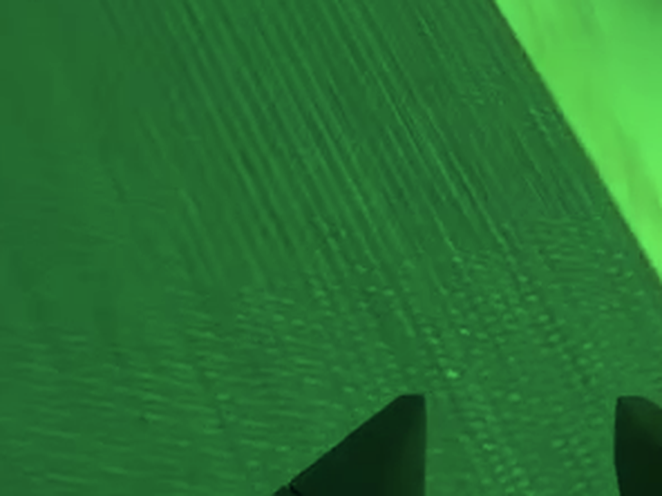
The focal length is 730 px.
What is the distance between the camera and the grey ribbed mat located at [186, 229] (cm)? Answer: The grey ribbed mat located at [186, 229] sits 34.6 cm from the camera.
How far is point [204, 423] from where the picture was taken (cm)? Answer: The distance from the camera to point [204, 423] is 31.6 cm.
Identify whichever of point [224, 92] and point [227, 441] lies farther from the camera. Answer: Of point [224, 92] and point [227, 441], the one farther from the camera is point [224, 92].
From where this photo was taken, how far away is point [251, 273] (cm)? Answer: The depth of point [251, 273] is 33.7 cm.
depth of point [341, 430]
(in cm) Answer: The estimated depth of point [341, 430] from the camera is 31.2 cm.
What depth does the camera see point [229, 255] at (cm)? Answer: Looking through the camera, point [229, 255] is about 34.1 cm away.
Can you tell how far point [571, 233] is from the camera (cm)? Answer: The camera is separated from point [571, 233] by 33.8 cm.
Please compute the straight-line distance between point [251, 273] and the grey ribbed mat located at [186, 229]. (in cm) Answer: The vector from point [251, 273] to the grey ribbed mat located at [186, 229] has a length of 3.6 cm.
